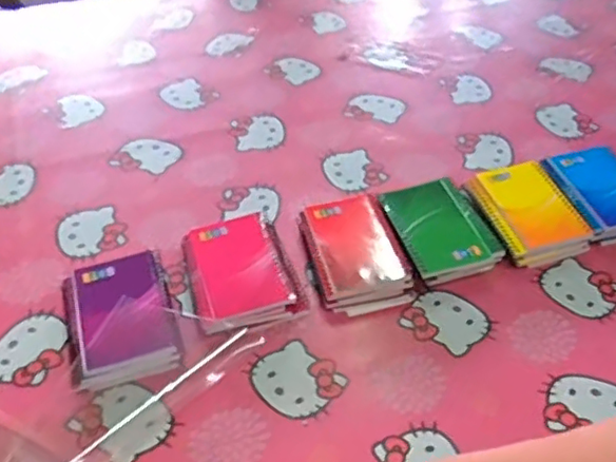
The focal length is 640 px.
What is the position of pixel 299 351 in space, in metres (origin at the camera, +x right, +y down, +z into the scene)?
(-0.008, 0.117, 0.614)

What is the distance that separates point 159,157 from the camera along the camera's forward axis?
2.752 ft

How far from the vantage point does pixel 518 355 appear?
0.600 metres

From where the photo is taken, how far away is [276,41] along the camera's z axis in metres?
1.056

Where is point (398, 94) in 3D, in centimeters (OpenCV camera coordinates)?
(13.2, -19.7, 92.6)

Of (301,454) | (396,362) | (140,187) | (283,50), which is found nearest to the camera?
(301,454)

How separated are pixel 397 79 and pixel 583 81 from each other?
283 millimetres

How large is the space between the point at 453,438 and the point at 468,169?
1.243 ft

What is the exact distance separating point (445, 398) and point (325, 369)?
0.378 ft

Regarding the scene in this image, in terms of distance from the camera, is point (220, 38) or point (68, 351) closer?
point (68, 351)

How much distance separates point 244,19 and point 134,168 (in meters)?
0.406

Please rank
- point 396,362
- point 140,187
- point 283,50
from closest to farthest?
point 396,362, point 140,187, point 283,50

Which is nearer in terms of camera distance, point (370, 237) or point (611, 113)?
point (370, 237)

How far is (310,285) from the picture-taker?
0.664 metres

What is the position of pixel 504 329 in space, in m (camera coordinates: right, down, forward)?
(0.198, 0.099, 0.622)

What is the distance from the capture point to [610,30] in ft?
3.515

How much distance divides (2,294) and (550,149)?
0.685m

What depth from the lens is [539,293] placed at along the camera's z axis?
65.5 cm

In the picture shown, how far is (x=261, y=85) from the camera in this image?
37.42 inches

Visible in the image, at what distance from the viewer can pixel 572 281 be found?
66.1cm

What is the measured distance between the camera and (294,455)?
537 millimetres

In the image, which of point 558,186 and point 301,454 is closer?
point 301,454

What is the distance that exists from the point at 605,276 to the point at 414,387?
0.255m
